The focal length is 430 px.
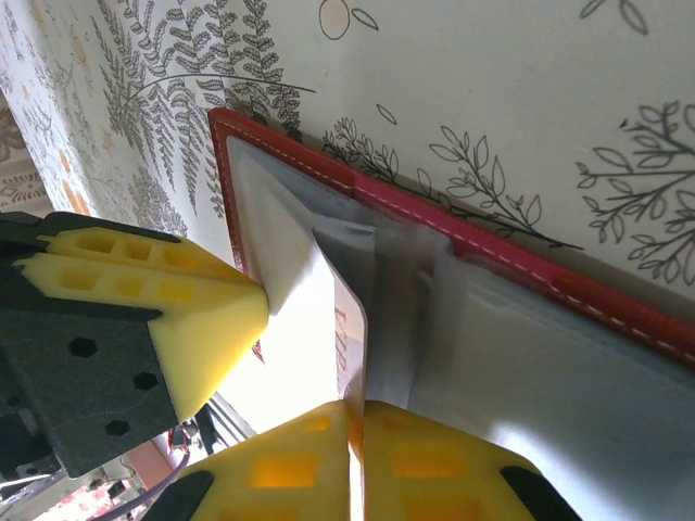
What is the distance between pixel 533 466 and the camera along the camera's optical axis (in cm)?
6.3

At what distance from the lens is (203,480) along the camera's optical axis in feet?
0.20

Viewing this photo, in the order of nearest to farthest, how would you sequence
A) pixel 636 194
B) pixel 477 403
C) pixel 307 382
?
pixel 636 194
pixel 477 403
pixel 307 382

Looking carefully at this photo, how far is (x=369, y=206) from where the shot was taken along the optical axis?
89 millimetres

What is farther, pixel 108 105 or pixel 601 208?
pixel 108 105

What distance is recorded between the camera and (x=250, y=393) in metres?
0.22

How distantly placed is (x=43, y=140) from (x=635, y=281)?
17.83 inches

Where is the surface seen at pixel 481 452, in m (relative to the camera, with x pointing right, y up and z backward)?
(0.021, -0.031, -0.067)

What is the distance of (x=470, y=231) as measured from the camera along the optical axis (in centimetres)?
7.4

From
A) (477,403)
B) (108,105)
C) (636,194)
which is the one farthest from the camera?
(108,105)

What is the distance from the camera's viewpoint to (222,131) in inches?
4.71

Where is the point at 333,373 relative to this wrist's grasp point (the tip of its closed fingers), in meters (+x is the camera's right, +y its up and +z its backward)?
(-0.006, 0.003, -0.030)

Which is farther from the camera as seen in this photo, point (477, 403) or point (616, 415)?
point (477, 403)

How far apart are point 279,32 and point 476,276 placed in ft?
0.23

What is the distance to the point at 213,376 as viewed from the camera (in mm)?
123

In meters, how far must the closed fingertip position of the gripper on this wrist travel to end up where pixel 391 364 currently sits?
0.01

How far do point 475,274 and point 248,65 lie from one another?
0.08m

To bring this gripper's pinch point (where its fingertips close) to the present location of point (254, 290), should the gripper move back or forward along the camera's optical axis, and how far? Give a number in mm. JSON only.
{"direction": "forward", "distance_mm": 39}

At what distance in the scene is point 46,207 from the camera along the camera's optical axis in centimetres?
55.0

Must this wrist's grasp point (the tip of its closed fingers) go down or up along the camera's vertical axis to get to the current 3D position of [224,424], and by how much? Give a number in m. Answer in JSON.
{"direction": "down", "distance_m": 0.080}

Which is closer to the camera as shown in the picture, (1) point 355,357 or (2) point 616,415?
(2) point 616,415

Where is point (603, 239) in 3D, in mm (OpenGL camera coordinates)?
(37, 3, -62)

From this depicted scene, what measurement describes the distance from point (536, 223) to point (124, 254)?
116 mm

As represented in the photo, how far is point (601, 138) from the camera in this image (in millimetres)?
57

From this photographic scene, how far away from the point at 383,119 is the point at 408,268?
0.098 feet

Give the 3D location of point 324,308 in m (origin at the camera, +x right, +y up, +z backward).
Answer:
(-0.007, -0.012, -0.108)
